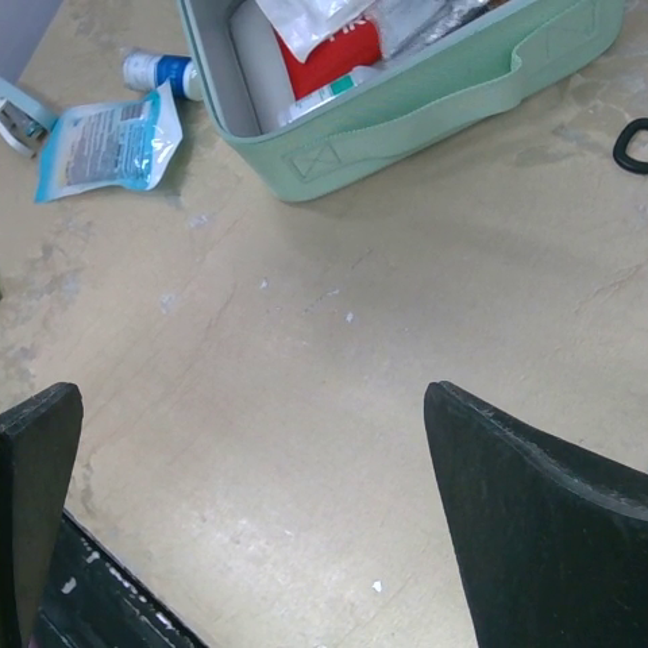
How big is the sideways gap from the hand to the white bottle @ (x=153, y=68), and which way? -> 8.7 cm to the left
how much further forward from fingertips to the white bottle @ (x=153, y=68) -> 40.3 cm
